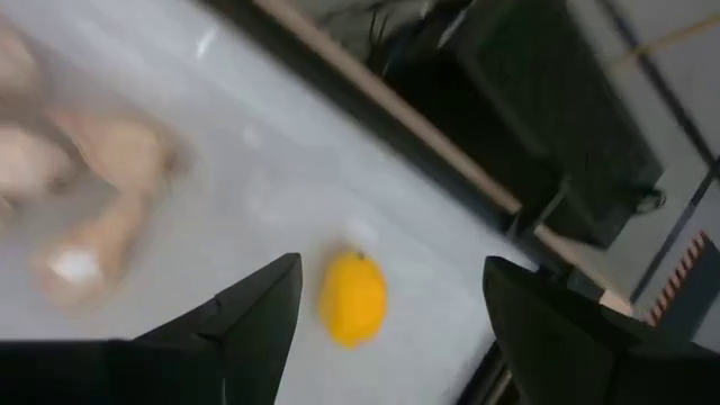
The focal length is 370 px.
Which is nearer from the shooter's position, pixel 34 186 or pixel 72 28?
pixel 34 186

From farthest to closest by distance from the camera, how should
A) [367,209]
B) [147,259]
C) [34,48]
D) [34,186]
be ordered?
[367,209], [147,259], [34,48], [34,186]

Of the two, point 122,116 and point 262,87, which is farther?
point 262,87

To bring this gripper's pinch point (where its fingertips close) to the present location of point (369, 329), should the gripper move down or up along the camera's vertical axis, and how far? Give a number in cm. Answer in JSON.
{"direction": "down", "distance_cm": 7.0}

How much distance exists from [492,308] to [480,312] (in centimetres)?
27.8

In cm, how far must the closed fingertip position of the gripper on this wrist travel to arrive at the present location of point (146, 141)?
16.0

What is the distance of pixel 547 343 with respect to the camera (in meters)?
0.076

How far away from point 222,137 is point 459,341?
28.0 centimetres

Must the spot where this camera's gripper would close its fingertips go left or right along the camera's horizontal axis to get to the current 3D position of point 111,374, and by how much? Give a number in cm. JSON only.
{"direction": "left", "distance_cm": 3.5}

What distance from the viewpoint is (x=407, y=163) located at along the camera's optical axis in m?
0.293

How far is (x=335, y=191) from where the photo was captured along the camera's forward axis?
10.89 inches

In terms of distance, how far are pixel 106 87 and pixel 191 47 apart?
5.4 centimetres

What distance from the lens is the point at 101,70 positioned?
21.0cm

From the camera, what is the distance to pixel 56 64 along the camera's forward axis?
0.202 metres

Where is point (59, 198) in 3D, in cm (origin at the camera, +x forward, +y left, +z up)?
(21.2, 17.8, 0.4)

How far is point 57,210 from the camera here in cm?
21.4

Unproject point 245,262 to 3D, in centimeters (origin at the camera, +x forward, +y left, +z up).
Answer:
(26.2, 8.3, -4.2)

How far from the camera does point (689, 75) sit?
1661mm

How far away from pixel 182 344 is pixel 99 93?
0.219 metres

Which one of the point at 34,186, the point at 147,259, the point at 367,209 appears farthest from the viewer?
the point at 367,209

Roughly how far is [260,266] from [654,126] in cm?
195.7

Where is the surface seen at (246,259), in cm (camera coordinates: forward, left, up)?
(26.2, 8.2, -3.9)

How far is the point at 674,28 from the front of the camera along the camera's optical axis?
1.570m

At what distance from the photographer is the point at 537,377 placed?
79 millimetres

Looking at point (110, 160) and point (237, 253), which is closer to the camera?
point (110, 160)

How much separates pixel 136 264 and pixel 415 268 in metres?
0.210

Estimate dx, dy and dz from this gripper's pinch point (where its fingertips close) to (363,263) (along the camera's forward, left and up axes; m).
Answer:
(0.159, 0.009, -0.025)
